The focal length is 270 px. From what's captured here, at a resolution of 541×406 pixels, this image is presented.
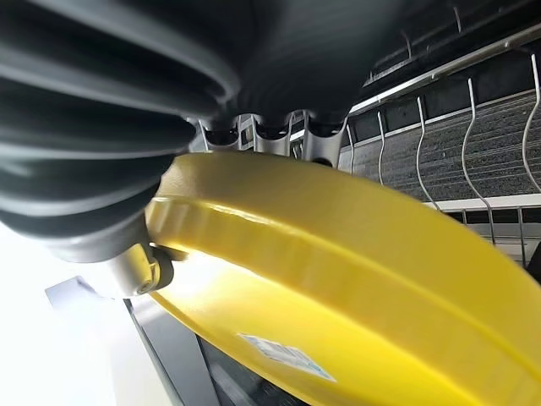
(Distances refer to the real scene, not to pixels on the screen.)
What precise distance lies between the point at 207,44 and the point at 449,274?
0.080 meters

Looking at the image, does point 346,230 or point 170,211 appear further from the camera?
point 170,211

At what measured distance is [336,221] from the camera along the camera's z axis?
7.7 cm

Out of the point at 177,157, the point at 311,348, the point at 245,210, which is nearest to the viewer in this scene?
the point at 245,210

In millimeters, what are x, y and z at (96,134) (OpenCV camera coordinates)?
(-30, -15, 50)

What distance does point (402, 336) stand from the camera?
0.067m

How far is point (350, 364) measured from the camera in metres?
0.172

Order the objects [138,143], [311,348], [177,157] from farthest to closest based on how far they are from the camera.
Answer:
[311,348], [177,157], [138,143]

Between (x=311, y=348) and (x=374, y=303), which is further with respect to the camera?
(x=311, y=348)

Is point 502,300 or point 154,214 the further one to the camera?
point 154,214

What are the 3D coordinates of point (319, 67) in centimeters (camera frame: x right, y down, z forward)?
(1.6, -4.0, 7.1)

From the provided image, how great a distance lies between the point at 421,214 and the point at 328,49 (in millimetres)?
53

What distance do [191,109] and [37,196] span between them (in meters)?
0.036

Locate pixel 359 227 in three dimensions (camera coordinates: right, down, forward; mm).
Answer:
(29, 3, 75)

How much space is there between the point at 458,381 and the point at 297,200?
62 millimetres

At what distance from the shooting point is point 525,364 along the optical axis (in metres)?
0.068

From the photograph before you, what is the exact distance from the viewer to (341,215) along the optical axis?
0.077 m

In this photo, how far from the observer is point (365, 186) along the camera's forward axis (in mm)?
83

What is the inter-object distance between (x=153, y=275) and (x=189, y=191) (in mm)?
36

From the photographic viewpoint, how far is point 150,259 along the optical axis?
3.90 inches

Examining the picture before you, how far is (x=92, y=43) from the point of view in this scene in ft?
0.139

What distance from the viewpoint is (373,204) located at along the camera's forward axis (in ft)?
0.259
